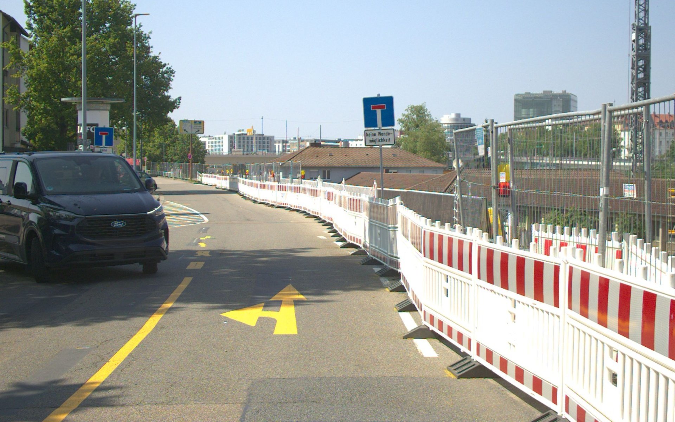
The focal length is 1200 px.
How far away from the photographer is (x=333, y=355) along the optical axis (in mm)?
10449

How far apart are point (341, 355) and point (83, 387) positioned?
7.81 ft

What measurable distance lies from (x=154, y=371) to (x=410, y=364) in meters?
2.09

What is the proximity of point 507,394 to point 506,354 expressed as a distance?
0.98ft

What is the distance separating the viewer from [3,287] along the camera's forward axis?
58.0 feet

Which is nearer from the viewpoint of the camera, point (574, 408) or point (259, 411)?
point (574, 408)

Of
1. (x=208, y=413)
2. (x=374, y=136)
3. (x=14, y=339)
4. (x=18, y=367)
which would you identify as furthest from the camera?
(x=374, y=136)

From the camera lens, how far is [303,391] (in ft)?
28.5

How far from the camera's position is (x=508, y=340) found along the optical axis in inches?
335

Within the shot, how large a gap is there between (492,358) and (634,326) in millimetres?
2928

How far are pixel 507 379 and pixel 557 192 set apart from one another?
5.88 ft

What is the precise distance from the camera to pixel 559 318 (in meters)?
7.29

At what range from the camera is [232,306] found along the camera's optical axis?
14.2 m

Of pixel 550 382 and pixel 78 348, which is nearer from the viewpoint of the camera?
pixel 550 382

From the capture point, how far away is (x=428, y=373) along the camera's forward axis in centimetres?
948

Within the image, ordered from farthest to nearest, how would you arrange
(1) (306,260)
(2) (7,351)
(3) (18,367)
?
(1) (306,260)
(2) (7,351)
(3) (18,367)

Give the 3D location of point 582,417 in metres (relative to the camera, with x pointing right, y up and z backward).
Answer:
(1.38, -1.17, -6.75)

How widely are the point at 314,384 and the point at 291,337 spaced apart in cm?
278

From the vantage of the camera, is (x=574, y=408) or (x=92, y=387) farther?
(x=92, y=387)

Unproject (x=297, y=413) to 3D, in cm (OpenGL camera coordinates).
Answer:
(-25, -135, -792)

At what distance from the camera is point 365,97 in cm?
2320

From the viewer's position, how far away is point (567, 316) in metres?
7.10

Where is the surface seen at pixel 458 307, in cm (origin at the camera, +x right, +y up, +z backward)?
(104, -84, -1010)
